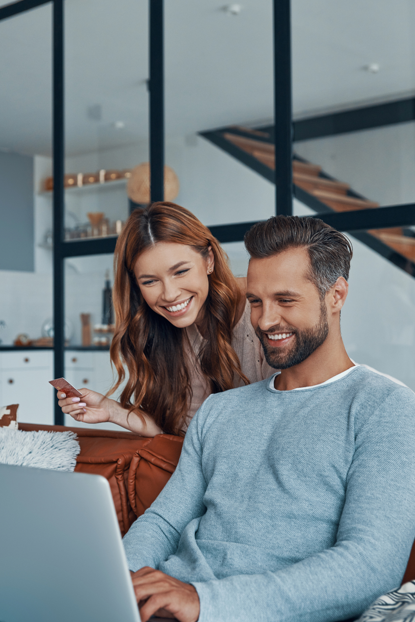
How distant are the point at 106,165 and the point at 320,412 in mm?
2653

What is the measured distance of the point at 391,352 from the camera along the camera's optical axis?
298 centimetres

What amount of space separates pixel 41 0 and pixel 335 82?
169cm

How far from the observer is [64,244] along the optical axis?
3.80 meters

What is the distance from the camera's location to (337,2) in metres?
3.03

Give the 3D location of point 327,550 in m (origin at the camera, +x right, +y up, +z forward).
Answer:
(0.18, -0.36, 1.15)

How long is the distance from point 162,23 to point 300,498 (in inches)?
106

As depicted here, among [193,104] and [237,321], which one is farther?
[193,104]

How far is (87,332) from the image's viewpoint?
3938 millimetres

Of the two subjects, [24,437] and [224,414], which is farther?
[24,437]

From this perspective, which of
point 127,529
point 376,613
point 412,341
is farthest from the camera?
point 412,341

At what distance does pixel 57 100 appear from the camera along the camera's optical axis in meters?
3.82

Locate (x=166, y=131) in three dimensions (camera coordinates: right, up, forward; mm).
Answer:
(-188, 821, 3498)

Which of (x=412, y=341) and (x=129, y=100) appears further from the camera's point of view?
(x=129, y=100)

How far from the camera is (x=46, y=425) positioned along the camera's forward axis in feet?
7.29

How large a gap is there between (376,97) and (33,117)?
3.33 meters

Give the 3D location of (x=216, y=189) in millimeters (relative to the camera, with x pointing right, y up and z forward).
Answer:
(38, 536, 3398)

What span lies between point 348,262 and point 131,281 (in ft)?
2.18

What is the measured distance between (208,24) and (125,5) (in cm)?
46

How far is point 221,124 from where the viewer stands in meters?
3.40

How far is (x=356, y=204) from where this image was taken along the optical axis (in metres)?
2.96

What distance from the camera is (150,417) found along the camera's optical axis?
6.34ft

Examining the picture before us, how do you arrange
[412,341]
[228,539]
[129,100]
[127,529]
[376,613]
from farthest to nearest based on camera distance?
[129,100], [412,341], [127,529], [228,539], [376,613]
